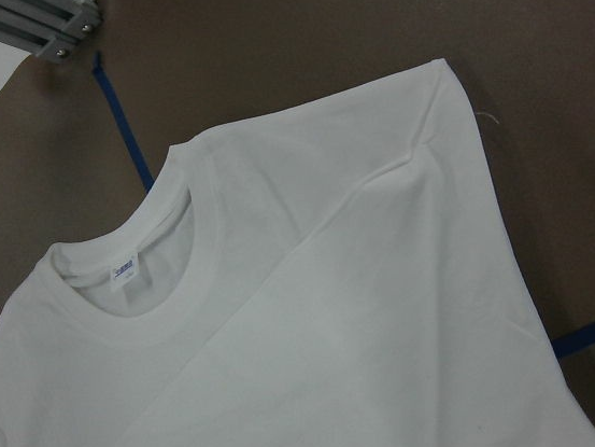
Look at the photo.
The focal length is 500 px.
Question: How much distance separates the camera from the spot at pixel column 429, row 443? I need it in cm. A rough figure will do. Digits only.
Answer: 29

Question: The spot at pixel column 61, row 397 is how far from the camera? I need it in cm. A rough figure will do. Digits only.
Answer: 43

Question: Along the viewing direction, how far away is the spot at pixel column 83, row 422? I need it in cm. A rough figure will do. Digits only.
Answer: 42

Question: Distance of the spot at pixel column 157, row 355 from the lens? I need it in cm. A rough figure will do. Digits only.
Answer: 39

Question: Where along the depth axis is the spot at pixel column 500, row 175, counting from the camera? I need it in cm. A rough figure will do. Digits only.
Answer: 28

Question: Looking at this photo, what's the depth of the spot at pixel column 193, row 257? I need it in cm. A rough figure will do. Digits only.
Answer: 38

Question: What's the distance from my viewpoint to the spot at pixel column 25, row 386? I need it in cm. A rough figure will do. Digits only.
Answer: 45

